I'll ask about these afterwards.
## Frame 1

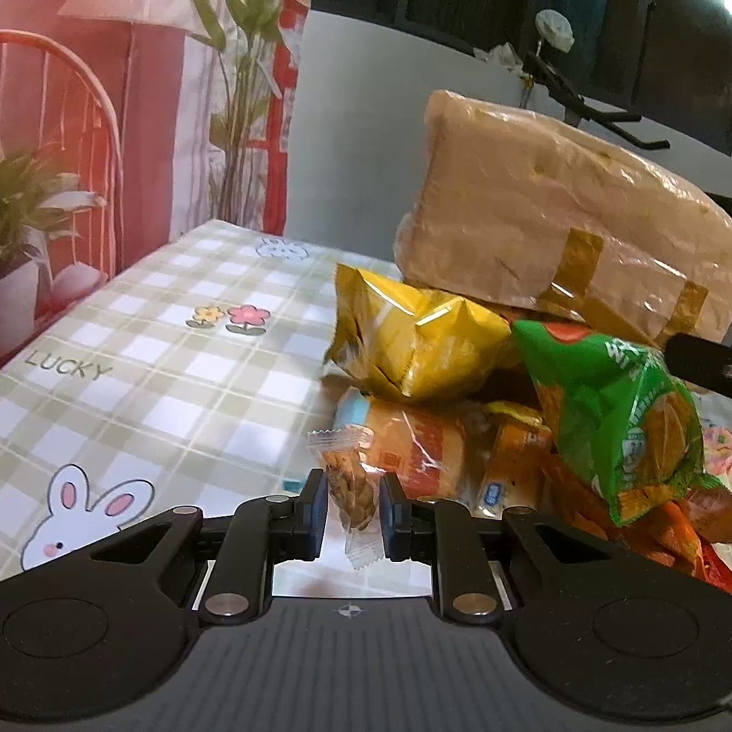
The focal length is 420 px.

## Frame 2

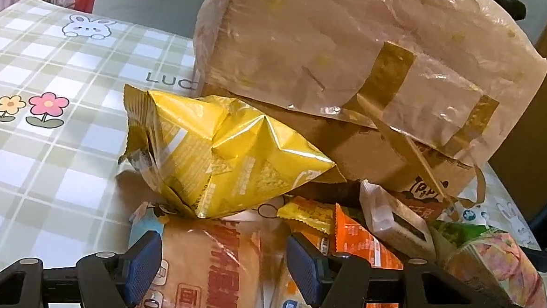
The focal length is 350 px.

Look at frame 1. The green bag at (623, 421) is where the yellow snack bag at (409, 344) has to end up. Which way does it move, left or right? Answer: Right
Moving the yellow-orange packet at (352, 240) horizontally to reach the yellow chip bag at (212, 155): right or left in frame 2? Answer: Left
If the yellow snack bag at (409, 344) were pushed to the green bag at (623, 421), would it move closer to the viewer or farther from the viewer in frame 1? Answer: Closer
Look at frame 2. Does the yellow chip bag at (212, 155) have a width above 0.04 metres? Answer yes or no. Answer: Yes
